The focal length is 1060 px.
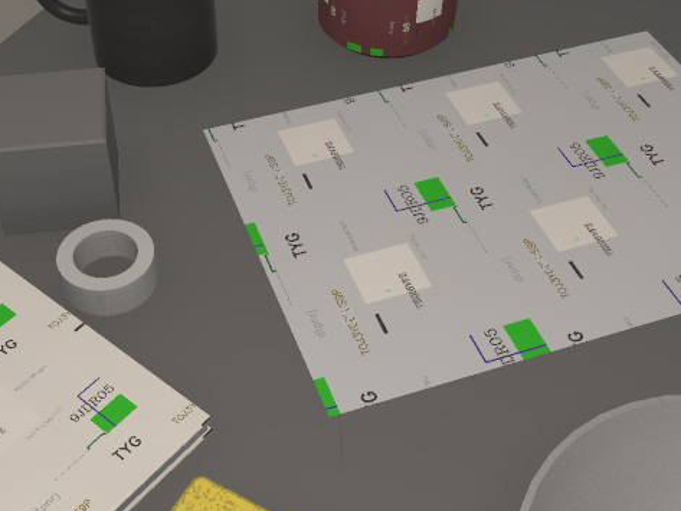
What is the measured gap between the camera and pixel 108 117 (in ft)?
1.794

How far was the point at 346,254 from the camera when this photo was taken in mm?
547

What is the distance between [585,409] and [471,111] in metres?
0.212

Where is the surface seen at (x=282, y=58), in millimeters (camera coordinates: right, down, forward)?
(-36, -124, 659)

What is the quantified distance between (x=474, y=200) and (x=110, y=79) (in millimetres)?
236

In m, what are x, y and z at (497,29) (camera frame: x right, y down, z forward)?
(0.102, -0.146, 0.686)

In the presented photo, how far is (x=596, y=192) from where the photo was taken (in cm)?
58.4

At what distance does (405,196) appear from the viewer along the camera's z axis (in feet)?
1.894

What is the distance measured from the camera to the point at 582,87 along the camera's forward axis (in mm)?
647

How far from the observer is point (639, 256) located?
552 millimetres

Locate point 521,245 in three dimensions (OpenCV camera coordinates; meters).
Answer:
(0.094, -0.005, 0.555)

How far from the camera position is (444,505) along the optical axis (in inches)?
17.76

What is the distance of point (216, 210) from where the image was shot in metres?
0.566

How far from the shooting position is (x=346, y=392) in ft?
1.602
